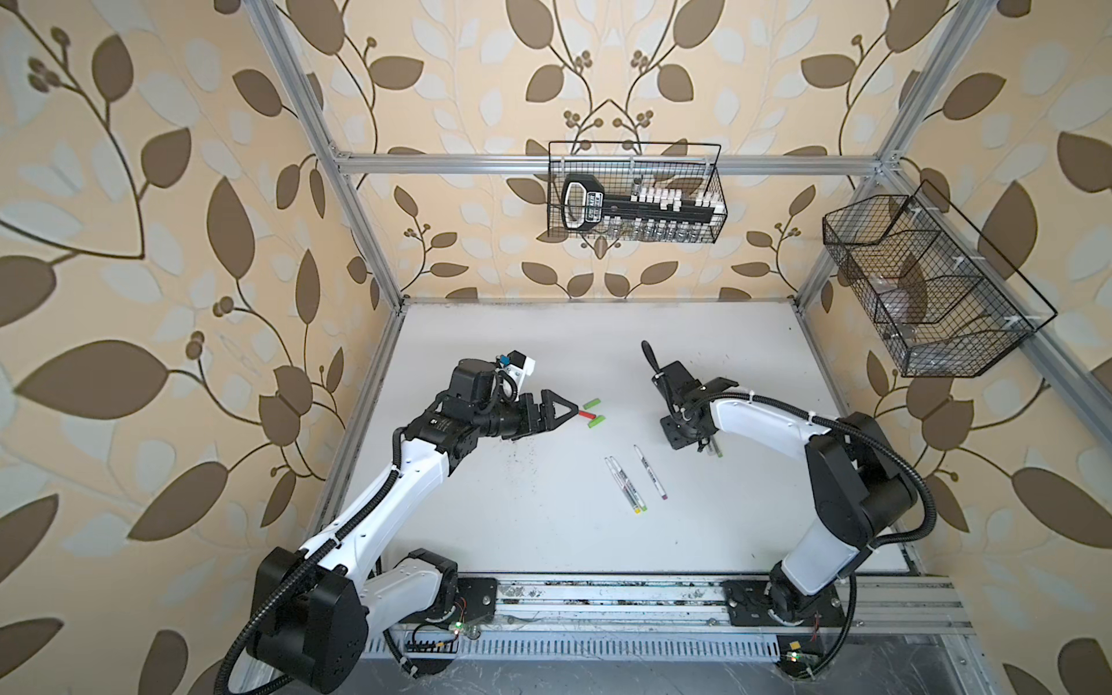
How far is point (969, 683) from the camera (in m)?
0.68
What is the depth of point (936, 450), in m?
0.81
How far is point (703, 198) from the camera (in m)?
0.84
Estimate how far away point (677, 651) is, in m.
0.71
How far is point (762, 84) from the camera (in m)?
0.83
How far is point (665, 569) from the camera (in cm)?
78.9
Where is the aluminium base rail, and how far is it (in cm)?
(530, 618), 74.0 cm
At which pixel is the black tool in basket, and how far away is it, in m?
(586, 204), 0.860 m
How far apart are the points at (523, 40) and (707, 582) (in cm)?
105.3
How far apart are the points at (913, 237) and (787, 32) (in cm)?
45.0
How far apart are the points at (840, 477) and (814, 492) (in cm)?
4.7
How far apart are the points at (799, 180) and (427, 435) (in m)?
0.97
